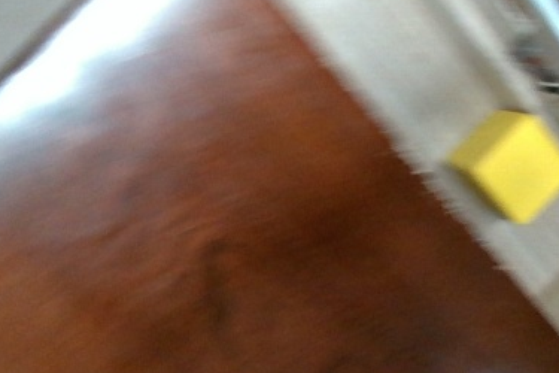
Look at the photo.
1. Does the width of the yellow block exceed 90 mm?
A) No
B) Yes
A)
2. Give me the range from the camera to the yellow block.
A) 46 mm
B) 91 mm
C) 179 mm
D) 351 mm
D)
